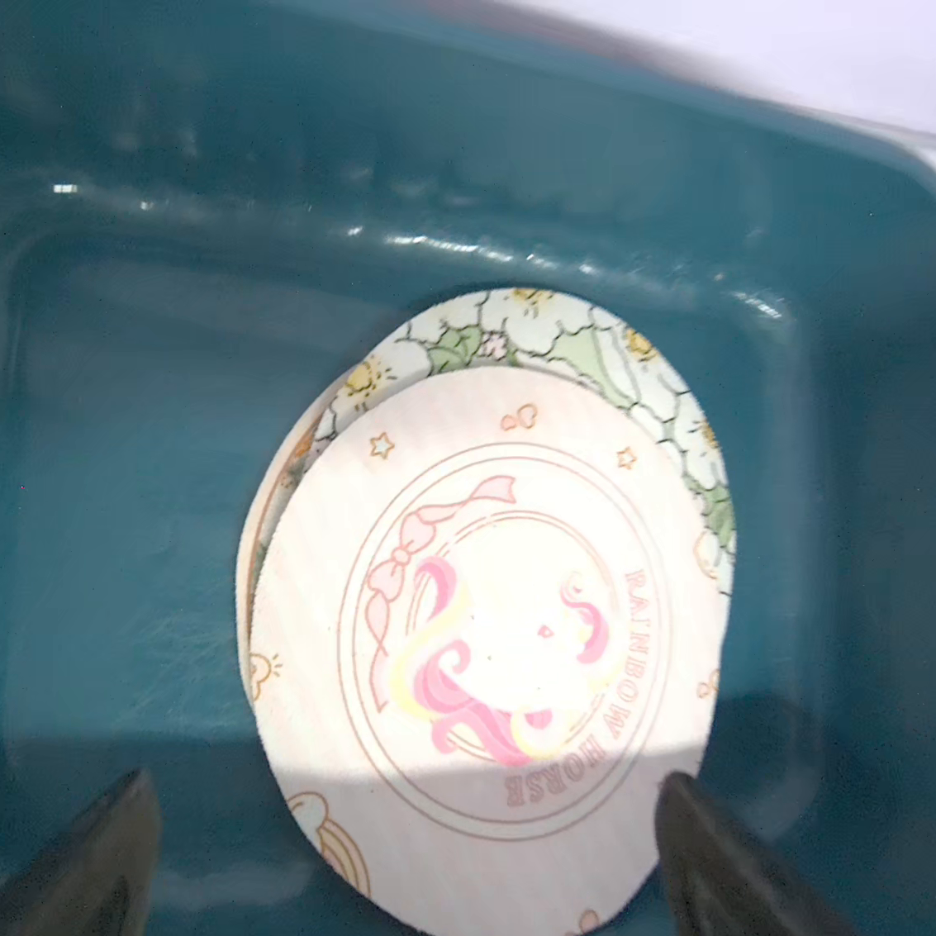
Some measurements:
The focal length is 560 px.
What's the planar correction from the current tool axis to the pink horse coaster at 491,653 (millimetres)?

It's 26 mm to the right and 48 mm down in the gripper's frame.

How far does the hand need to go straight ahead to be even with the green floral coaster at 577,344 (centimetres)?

Roughly 15.3 cm ahead of the tips.

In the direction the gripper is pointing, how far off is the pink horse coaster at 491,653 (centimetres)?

Estimated 8.7 cm.

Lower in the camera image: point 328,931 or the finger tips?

Point 328,931 is lower in the camera image.

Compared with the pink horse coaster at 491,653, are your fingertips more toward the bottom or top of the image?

The fingertips are nearer the bottom of the image than the pink horse coaster at 491,653.

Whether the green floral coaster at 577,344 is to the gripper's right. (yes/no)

yes

